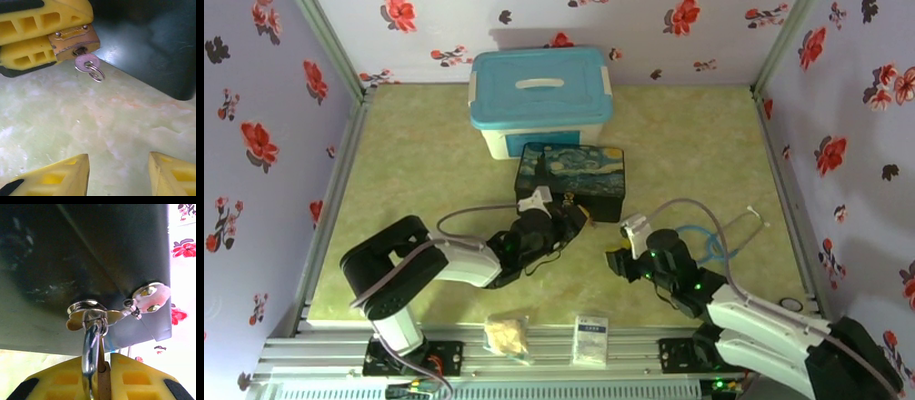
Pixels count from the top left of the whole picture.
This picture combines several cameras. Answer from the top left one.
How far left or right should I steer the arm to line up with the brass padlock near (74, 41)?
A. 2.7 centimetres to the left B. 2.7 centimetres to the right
A.

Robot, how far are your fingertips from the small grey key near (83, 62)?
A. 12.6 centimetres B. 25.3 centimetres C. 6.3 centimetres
C.

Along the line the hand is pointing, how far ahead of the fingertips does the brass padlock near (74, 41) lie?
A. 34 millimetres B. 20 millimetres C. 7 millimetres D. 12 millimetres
A.

